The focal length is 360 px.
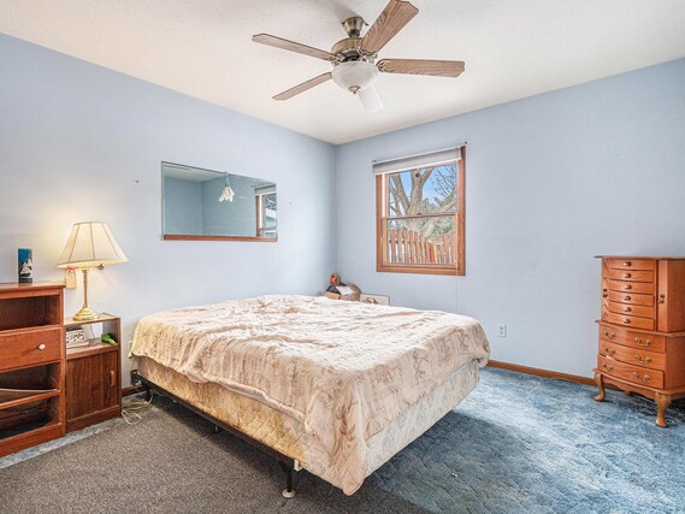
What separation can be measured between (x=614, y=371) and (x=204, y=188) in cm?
385

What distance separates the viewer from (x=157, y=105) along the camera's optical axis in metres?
3.15

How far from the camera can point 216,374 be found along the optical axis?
82.1 inches

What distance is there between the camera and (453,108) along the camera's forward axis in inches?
152

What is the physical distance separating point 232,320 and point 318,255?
2328mm

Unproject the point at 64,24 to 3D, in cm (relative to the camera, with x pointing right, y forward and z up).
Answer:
(-182, 227, 152)

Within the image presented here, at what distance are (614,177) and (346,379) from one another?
3.09 m

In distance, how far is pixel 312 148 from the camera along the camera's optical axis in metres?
4.80

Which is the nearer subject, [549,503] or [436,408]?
[549,503]

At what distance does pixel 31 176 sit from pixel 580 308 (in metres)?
4.59

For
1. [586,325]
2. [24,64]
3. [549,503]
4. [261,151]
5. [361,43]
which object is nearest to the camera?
[549,503]

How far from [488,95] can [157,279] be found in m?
3.55

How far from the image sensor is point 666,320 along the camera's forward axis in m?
2.56

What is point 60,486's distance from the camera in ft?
5.82

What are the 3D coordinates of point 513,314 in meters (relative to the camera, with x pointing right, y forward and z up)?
(1.73, 3.73, -0.59)

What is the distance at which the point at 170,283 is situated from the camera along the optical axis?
10.6 ft

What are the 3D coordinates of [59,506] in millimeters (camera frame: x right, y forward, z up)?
(-1345, 1647, -1183)

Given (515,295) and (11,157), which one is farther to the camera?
(515,295)

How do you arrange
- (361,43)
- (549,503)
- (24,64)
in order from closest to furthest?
(549,503) → (361,43) → (24,64)

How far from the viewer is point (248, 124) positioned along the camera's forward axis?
3944 mm

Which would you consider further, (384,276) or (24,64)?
(384,276)

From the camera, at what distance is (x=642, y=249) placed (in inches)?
121

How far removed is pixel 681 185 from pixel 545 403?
2.01 meters
